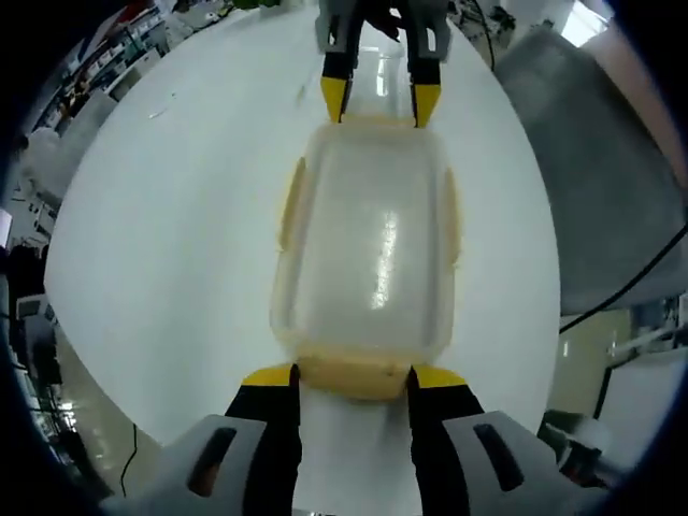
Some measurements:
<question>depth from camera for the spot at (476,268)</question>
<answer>I'd say 160 millimetres.</answer>
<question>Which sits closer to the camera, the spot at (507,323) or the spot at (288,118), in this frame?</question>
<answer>the spot at (507,323)</answer>
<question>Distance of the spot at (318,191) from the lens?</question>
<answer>Close to 174 millimetres.</answer>
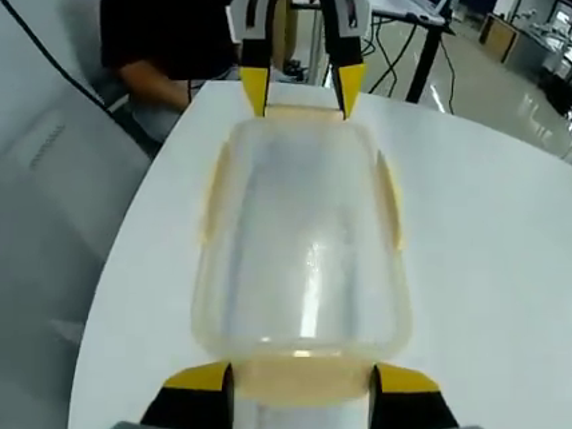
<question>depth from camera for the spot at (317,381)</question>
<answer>I'd say 107 millimetres.</answer>
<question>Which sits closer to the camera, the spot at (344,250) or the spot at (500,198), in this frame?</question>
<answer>the spot at (344,250)</answer>
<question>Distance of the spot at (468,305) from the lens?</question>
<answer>Close to 228 millimetres.</answer>
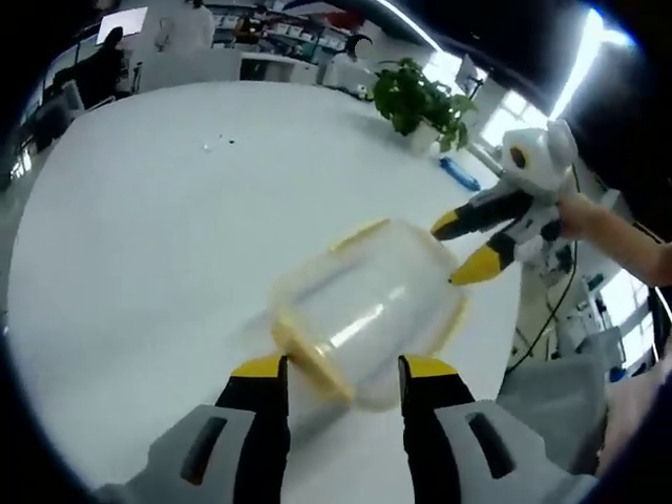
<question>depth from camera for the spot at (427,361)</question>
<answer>I'd say 99 millimetres.</answer>
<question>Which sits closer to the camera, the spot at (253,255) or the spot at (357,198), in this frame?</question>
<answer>the spot at (253,255)</answer>
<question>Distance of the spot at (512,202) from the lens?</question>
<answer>Close to 193 millimetres.</answer>
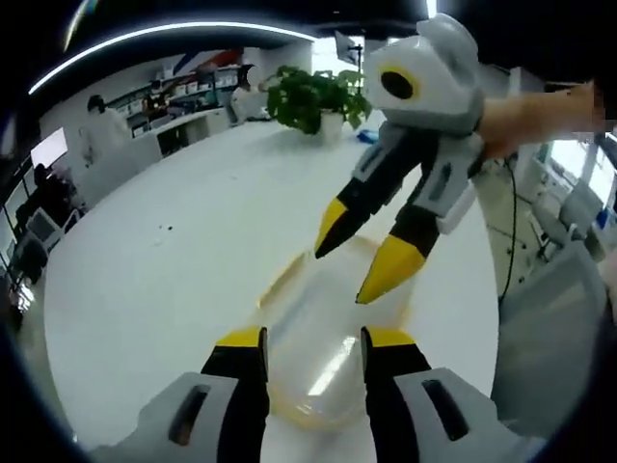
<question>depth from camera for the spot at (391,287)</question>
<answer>I'd say 111 millimetres.</answer>
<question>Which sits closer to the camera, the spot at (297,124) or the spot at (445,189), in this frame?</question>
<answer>the spot at (445,189)</answer>
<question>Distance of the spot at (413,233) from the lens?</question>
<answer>Close to 105 millimetres.</answer>
